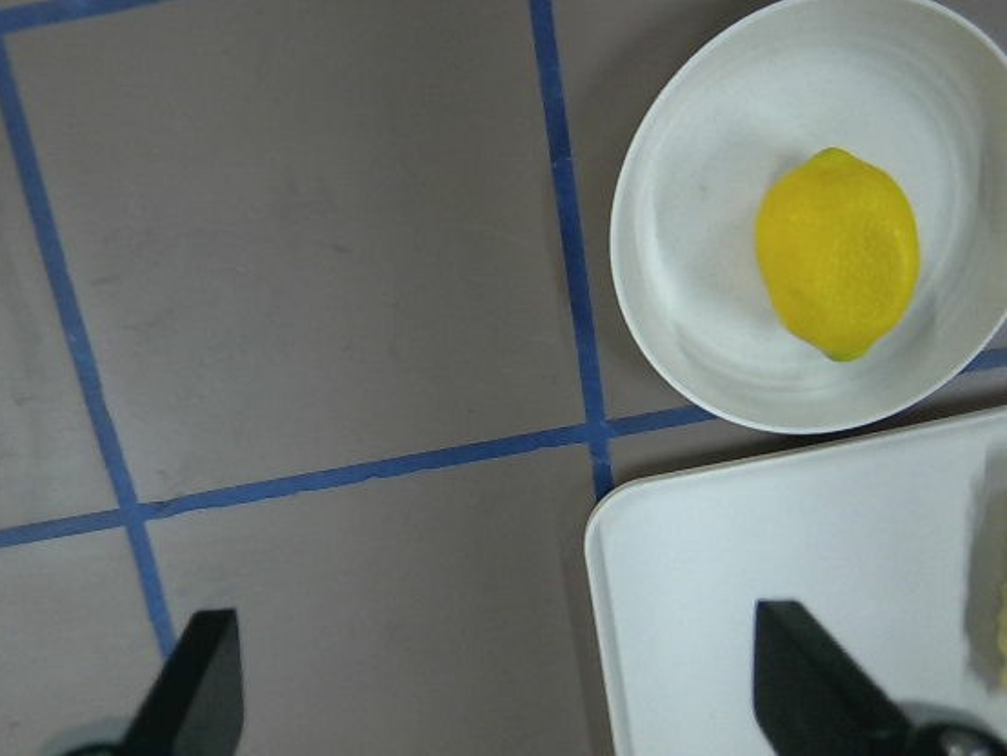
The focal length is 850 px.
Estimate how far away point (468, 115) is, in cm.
38.4
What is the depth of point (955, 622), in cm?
46.4
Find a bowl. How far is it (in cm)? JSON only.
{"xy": [884, 75], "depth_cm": 38.2}
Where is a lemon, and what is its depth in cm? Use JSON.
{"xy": [835, 220], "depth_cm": 34.5}
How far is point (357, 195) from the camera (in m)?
0.391
